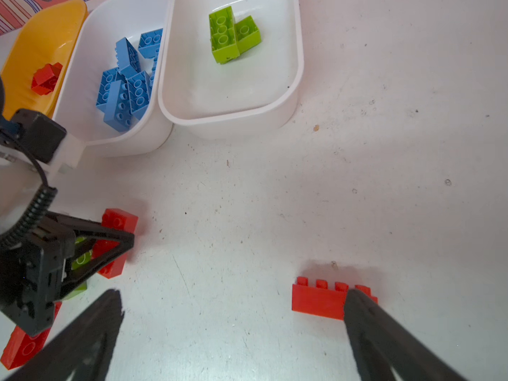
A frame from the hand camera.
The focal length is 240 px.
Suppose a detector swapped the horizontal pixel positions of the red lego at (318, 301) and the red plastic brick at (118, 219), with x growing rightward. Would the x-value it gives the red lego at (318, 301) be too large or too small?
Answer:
too small
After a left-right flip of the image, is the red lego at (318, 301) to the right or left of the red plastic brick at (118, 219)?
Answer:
left
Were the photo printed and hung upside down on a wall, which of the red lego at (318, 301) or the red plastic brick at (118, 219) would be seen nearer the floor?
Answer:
the red plastic brick
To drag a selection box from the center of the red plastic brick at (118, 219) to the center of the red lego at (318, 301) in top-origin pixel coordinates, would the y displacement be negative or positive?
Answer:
positive
